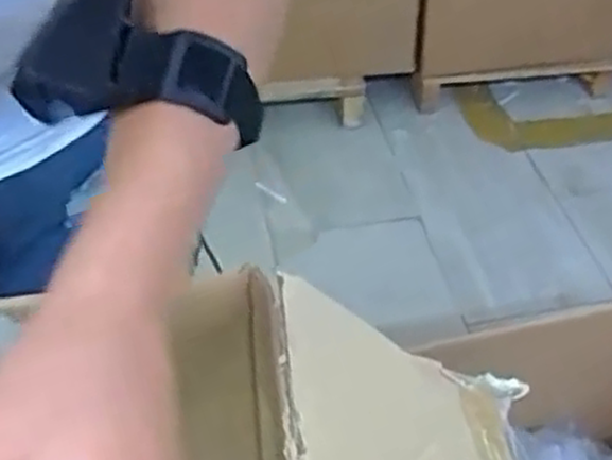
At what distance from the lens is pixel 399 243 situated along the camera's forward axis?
1605 mm

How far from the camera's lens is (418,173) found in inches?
68.66

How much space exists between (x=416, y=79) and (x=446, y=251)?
0.505 metres

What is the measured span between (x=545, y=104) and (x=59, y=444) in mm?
1806

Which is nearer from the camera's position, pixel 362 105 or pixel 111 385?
pixel 111 385

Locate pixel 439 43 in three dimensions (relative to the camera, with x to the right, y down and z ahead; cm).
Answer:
(31.8, -44.4, 192.4)

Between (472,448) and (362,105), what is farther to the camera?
(362,105)

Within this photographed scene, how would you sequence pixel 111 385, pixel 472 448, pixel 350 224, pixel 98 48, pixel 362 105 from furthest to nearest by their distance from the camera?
pixel 362 105 > pixel 350 224 > pixel 472 448 > pixel 98 48 > pixel 111 385

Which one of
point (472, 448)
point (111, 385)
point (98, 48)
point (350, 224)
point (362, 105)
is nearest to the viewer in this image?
point (111, 385)

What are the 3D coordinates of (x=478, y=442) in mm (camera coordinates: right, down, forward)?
(95, 114, 458)

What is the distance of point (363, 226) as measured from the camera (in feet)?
5.362

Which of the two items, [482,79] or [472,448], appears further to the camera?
[482,79]

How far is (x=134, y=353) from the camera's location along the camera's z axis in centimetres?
31.1

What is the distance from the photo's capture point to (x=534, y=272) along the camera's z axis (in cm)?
152.8

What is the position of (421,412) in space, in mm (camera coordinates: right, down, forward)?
(60, 92, 431)

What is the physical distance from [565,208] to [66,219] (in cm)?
129.5

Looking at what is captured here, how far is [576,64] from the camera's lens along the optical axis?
1902 millimetres

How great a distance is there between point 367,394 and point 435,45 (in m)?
1.624

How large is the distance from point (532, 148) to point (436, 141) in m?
0.222

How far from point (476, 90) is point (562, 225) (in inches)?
19.04

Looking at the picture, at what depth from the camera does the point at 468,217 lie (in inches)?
65.17

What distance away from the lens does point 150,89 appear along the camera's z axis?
0.353m

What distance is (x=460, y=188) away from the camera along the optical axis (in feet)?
5.651
